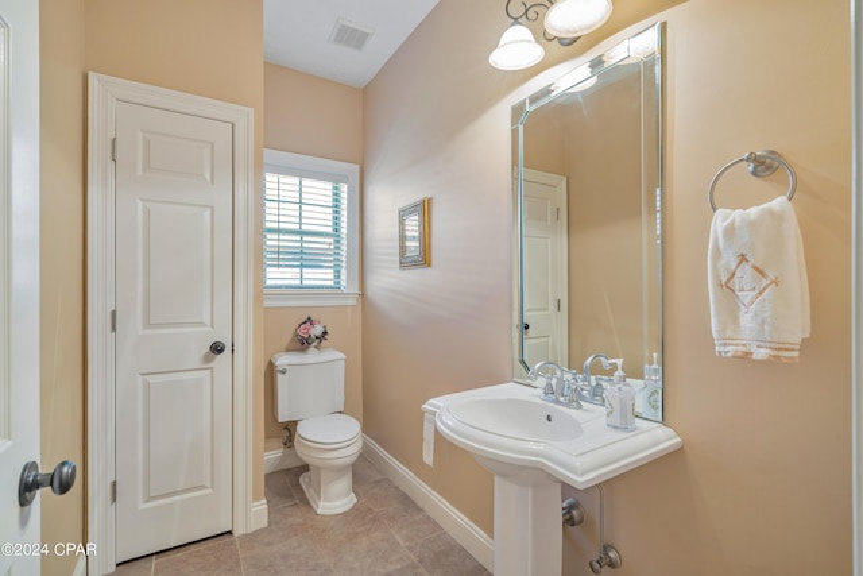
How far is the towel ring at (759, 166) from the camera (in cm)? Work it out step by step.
Edge pixels: (708, 188), (796, 175)
True span ≈ 21.9 cm
Apparent span = √((796 − 708)² + (188 − 175)²) = 89 px
Focal length ≈ 390 px
Depth = focal length × true span / apparent span = 390 × 21.9 / 89 = 96.0 cm
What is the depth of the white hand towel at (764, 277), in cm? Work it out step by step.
Edge pixels: (754, 205), (766, 360)
True span ≈ 35.5 cm
Apparent span = √((766 − 754)² + (360 − 205)²) = 155 px
Depth = focal length × true span / apparent span = 390 × 35.5 / 155 = 89.3 cm
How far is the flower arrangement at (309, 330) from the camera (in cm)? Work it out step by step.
Edge pixels: (300, 345), (325, 324)
True span ≈ 22.4 cm
Apparent span = √((325 − 300)² + (345 − 324)²) = 33 px
Depth = focal length × true span / apparent span = 390 × 22.4 / 33 = 264.7 cm
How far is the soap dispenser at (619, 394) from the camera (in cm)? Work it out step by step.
Edge pixels: (618, 358), (620, 430)
True span ≈ 21.1 cm
Apparent span = √((620 − 618)² + (430 − 358)²) = 72 px
Depth = focal length × true span / apparent span = 390 × 21.1 / 72 = 114.3 cm
